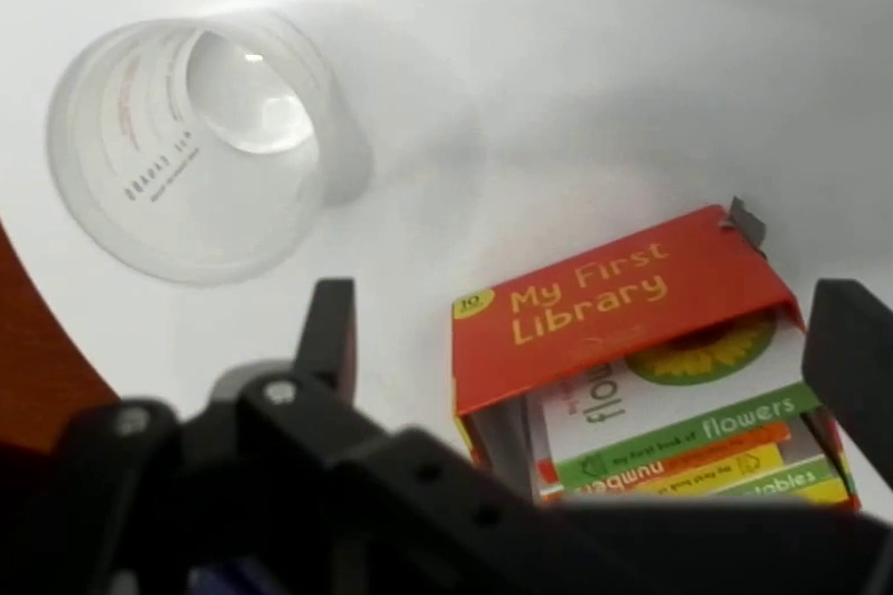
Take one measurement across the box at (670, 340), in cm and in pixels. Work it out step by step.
Actual size ≈ 13.4 cm
Edge pixels: (456, 419), (792, 296)
Size in the image = √((792 - 456)² + (419 - 296)²) = 358 px
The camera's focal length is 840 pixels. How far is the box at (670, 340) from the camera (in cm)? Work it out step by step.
Distance = focal length × actual size / size in the image = 840 × 13.4 / 358 = 31.4 cm
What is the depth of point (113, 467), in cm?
9.8
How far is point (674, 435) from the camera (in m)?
0.296
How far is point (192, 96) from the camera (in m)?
0.387
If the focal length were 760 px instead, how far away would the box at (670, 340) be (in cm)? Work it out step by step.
Distance = focal length × actual size / size in the image = 760 × 13.4 / 358 = 28.4 cm
